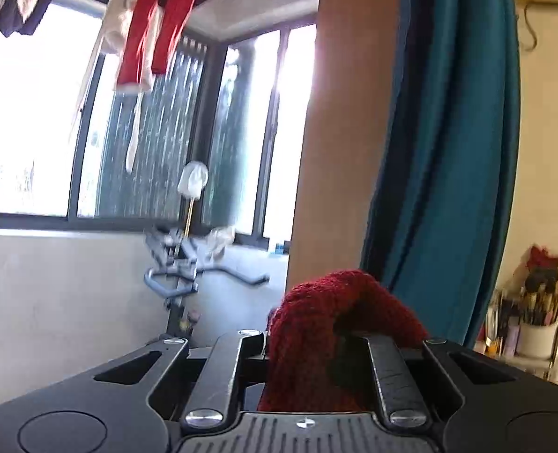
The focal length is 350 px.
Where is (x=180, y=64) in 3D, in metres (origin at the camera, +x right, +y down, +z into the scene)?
(-0.583, -0.933, 1.793)

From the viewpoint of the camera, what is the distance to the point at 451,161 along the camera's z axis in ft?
1.488

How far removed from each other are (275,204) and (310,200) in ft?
3.385

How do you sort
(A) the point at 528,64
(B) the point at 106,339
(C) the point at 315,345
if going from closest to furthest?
(C) the point at 315,345
(A) the point at 528,64
(B) the point at 106,339

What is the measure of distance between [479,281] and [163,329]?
1.657 m

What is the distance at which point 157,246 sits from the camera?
5.458 ft

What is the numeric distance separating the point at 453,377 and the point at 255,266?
1.535m

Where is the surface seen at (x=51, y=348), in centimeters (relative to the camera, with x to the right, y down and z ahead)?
(-106.6, 55.0, 127.8)

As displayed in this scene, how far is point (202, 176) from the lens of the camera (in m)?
1.861

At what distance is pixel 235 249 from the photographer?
169.7cm

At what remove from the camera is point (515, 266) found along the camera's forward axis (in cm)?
95.3

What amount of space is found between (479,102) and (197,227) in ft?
5.553

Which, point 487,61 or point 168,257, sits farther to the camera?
point 168,257

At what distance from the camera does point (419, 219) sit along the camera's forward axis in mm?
471

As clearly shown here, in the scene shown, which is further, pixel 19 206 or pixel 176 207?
pixel 176 207

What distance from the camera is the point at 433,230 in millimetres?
473

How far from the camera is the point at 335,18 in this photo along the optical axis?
1.968 ft

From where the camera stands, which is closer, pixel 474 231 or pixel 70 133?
pixel 474 231

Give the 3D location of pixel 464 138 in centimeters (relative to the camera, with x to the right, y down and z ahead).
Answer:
(27.1, -13.2, 44.7)

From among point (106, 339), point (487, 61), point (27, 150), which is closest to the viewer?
point (487, 61)

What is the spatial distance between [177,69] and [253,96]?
49.1 cm

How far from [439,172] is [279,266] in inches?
43.84

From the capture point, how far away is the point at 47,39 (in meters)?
1.166
